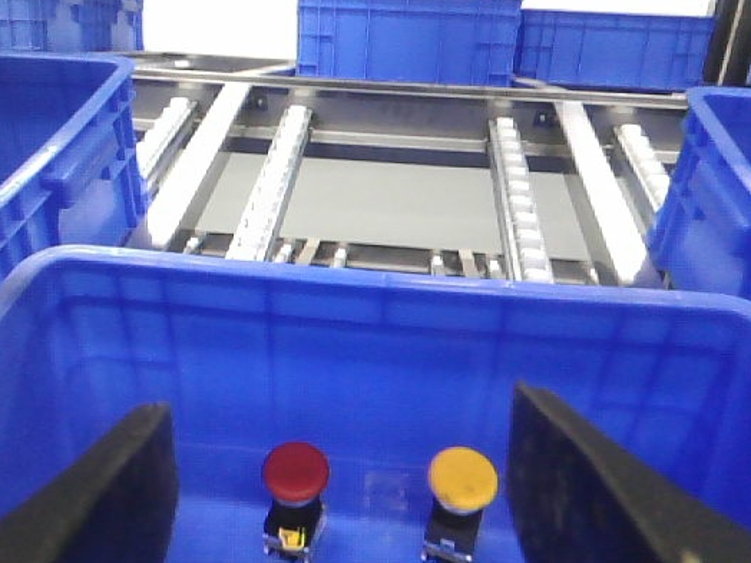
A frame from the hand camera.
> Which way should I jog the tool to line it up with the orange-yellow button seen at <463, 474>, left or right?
I'd say right.
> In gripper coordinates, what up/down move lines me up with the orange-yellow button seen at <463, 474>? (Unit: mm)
Move 187 mm down.
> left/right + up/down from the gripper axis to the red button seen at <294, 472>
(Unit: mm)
Go 23 mm to the left and 188 mm down.
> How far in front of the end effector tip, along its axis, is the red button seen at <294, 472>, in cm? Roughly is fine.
24 cm along the approach axis.
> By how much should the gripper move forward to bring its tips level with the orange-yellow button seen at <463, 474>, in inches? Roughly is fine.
Something like 9 in.
